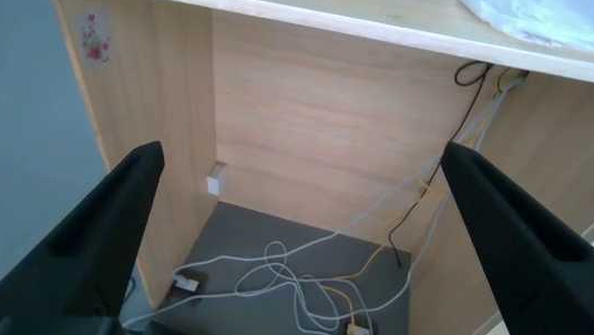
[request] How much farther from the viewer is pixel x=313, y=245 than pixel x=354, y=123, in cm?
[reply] about 26.0 cm
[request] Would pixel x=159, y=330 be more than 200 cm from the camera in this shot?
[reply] no
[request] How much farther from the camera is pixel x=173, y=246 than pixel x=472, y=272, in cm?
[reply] about 25.3 cm
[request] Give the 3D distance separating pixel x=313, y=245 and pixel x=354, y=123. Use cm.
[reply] about 47.8 cm
